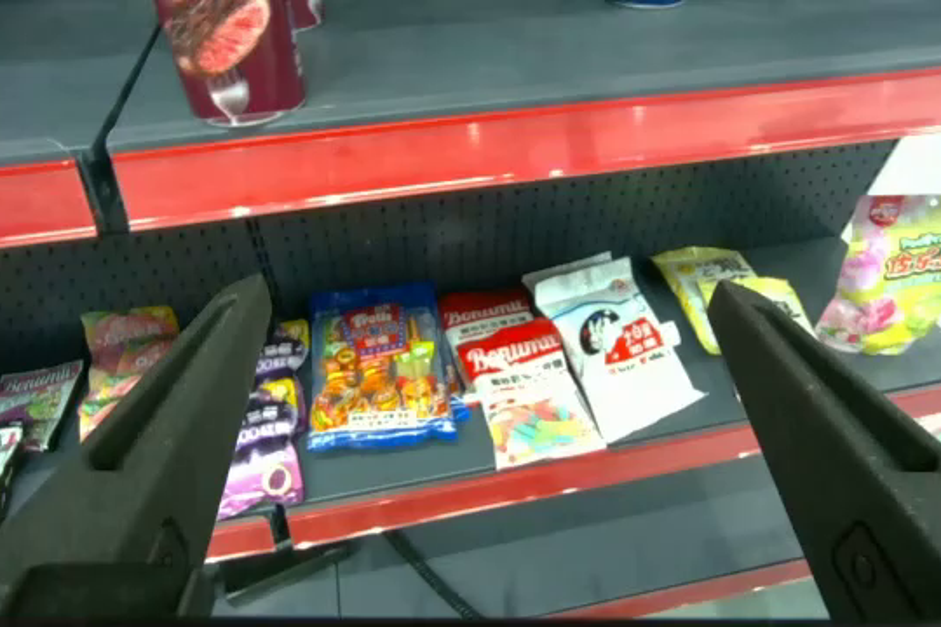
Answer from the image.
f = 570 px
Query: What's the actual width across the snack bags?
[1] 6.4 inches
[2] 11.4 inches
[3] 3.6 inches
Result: 1
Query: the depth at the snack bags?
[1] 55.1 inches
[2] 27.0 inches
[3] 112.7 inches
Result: 2
